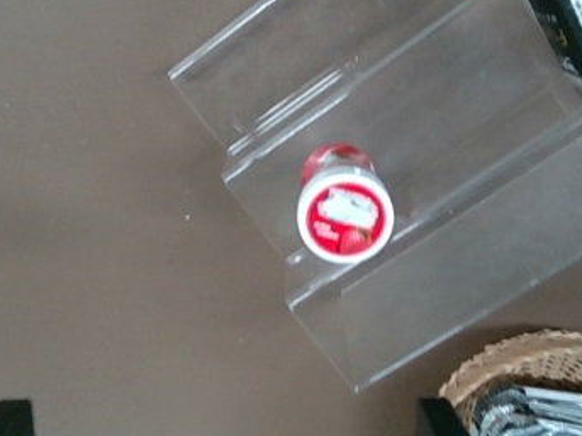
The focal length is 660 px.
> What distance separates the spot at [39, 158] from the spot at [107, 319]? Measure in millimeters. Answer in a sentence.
The distance from the spot at [39, 158] to the spot at [107, 319] is 156 mm.
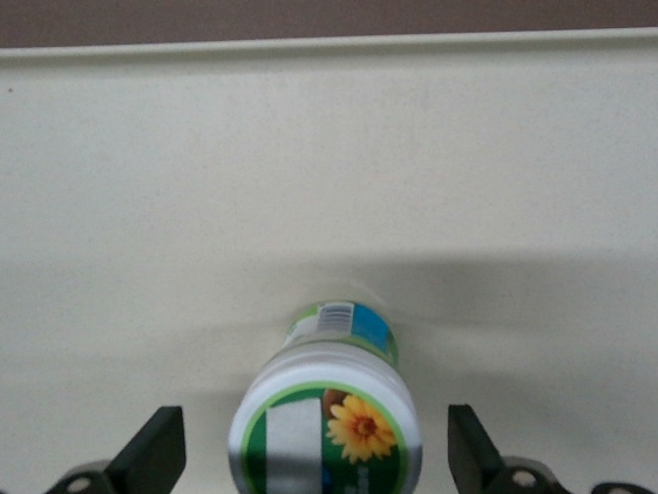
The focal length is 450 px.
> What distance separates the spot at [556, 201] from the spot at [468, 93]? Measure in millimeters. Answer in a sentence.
The distance from the spot at [556, 201] to the spot at [468, 93] is 60 mm.
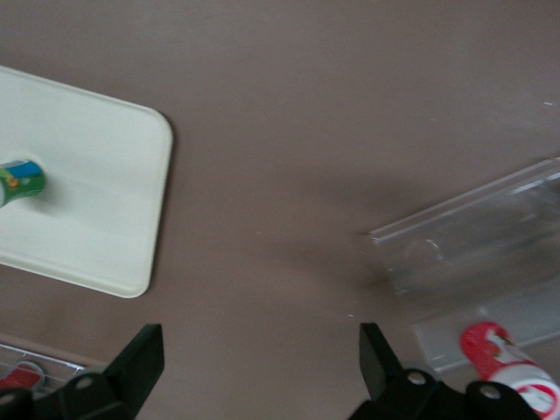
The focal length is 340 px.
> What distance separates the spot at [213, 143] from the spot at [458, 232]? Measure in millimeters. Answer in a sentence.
The distance from the spot at [213, 143] to the spot at [458, 232] is 324 mm.
